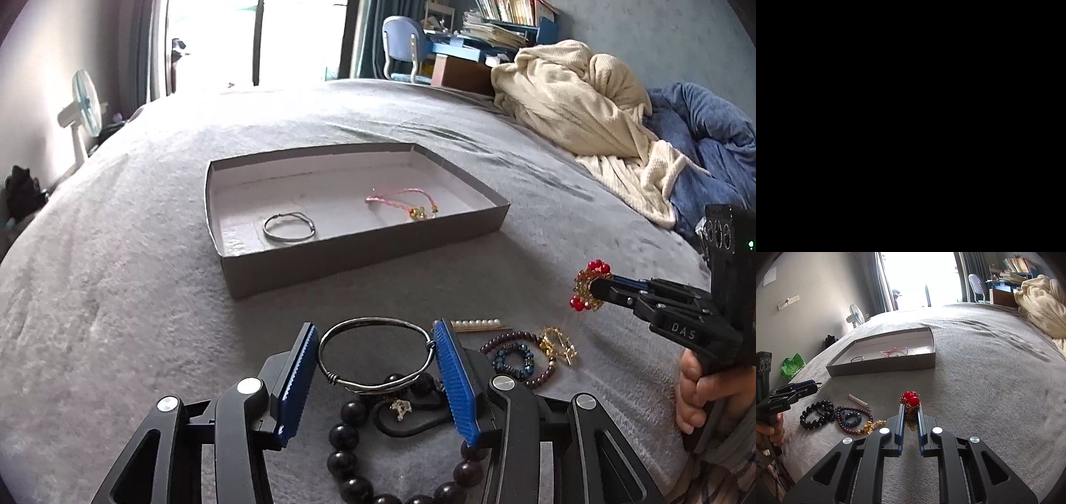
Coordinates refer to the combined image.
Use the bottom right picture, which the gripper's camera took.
- From the camera's viewpoint, is the gold clasp at (870, 427) closer in than the pearl hair pin at (858, 400)? Answer yes or no.
= Yes
- Give an estimate of the distance between pixel (810, 376) and the gold clasp at (870, 427). In mm, please. Roughly is fine. Number only.
= 377
- I'd like the distance from the camera to pixel (938, 310). In mm, please. Roughly is fine. Number only.
= 760
- Can you tell me which is farther away, pixel (810, 376) or pixel (983, 393)?
= pixel (810, 376)
- Which is the far one, pixel (894, 462) or pixel (969, 369)?
= pixel (969, 369)
